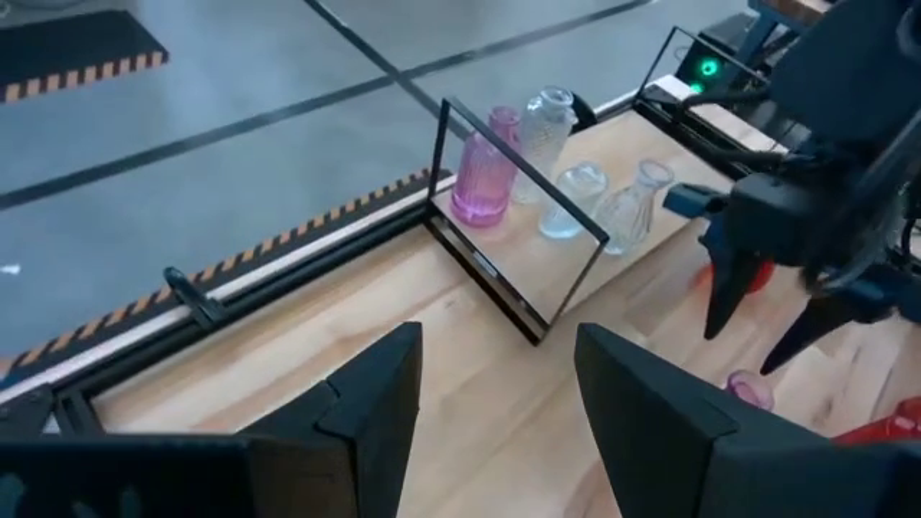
Is the ribbed pink vase at (481, 194) still farther away than 73 centimetres along the line the tool tip is pointing? No
